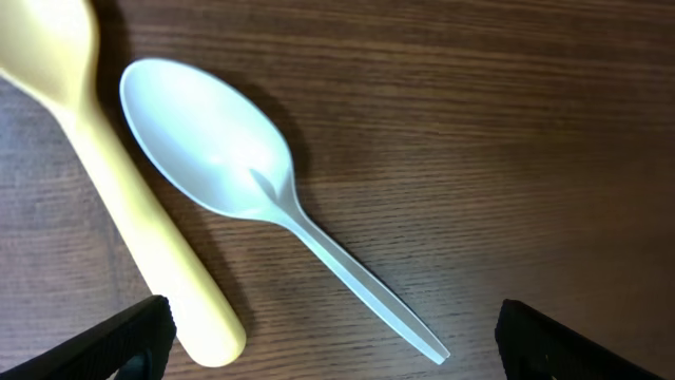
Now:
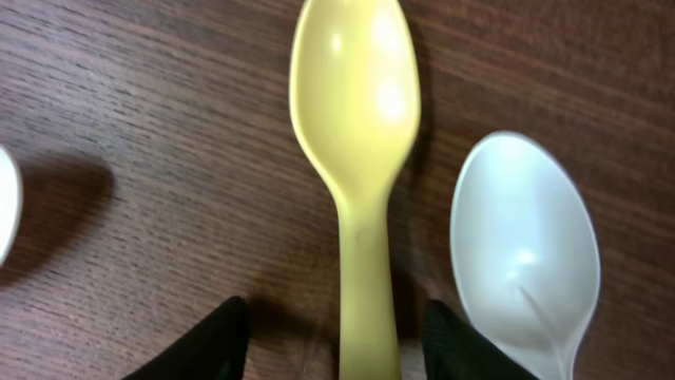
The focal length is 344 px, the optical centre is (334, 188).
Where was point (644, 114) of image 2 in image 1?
out of view
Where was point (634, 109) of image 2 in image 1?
out of view
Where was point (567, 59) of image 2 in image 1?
out of view
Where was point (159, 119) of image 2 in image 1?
out of view
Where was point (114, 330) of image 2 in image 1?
out of view
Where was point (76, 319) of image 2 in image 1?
out of view
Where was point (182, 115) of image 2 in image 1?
out of view
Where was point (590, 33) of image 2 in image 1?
out of view
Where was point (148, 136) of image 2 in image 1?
out of view
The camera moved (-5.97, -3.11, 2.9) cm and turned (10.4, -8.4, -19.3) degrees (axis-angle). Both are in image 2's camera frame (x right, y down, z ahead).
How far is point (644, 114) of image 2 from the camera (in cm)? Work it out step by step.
In image 1: out of view, so can't triangulate
Depth by eye ≈ 9.6 cm
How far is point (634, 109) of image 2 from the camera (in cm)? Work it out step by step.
In image 1: out of view, so can't triangulate
Depth by eye ≈ 9.6 cm
